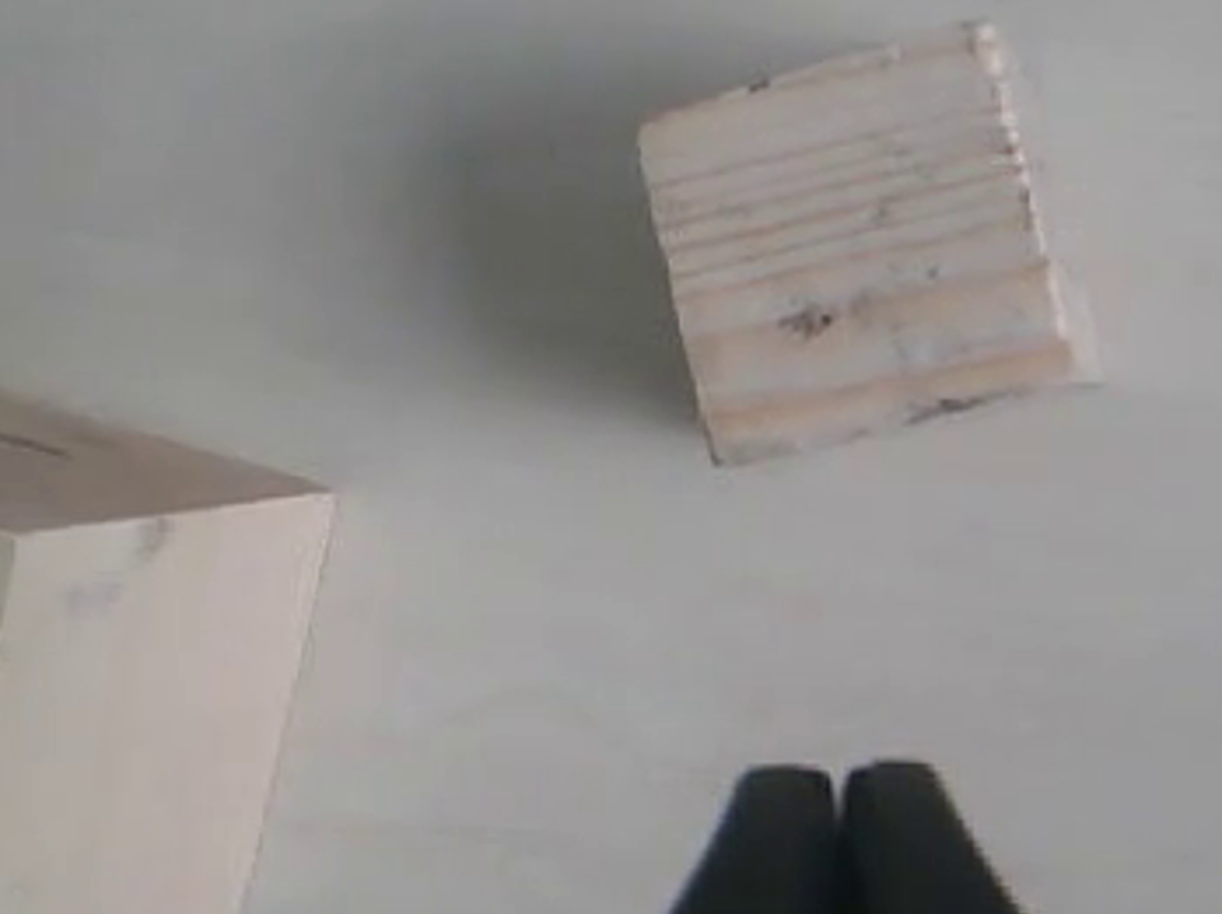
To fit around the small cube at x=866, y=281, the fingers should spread 1.9 inches.
